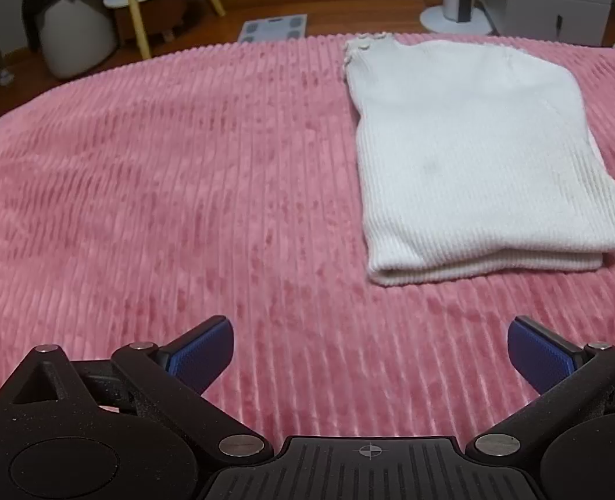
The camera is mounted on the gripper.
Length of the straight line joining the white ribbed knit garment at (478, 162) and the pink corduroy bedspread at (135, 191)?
approx 32.3 centimeters
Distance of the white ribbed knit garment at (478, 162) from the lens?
About 31.1 centimeters.
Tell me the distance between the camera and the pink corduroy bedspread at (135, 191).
Close to 41.4 centimeters.
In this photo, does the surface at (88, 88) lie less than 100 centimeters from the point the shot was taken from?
Yes
